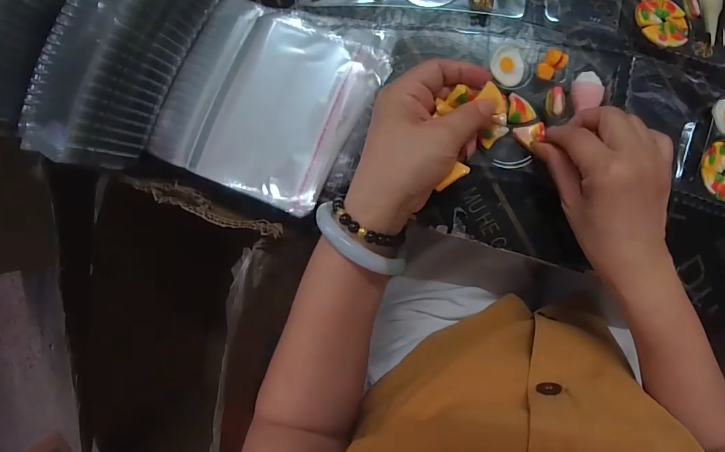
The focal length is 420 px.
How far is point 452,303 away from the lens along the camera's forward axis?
0.415 metres

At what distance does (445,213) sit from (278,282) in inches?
6.26

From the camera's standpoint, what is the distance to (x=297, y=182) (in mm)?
342

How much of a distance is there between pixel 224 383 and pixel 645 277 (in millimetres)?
355

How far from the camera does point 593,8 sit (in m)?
0.305

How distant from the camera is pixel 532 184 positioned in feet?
1.052

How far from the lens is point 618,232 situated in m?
0.221

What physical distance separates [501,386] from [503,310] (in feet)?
0.350

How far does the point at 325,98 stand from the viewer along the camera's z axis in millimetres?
340

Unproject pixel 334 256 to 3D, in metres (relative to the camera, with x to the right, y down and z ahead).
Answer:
(-0.018, 0.019, 0.270)

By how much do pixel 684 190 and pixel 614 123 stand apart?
142mm

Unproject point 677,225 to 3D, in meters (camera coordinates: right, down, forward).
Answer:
(0.277, -0.009, 0.295)

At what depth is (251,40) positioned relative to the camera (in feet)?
1.150

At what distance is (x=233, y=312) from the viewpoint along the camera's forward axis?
0.330 metres

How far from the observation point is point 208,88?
362 mm

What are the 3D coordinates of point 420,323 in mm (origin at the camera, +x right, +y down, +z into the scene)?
(59, 102, 425)
